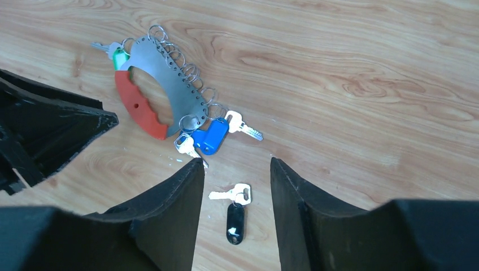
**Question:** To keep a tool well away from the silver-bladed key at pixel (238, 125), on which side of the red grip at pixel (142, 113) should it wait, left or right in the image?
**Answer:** left

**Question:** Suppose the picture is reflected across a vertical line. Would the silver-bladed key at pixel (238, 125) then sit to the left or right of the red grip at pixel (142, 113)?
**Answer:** left

